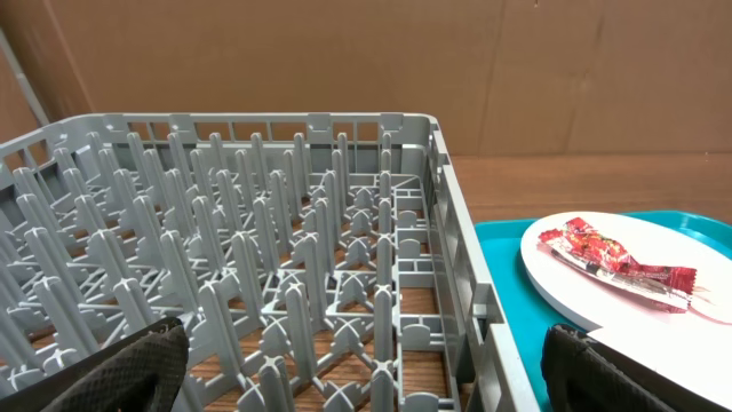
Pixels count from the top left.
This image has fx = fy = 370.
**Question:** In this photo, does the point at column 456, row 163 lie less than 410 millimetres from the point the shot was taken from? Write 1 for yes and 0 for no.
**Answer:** 0

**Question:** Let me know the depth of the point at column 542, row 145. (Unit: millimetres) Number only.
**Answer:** 606

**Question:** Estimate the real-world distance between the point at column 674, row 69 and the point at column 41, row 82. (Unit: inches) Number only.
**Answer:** 37.3

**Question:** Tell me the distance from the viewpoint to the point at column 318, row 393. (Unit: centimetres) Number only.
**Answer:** 25.6

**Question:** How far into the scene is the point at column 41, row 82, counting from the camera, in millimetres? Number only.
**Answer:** 561

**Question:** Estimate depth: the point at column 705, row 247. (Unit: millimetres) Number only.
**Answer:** 352

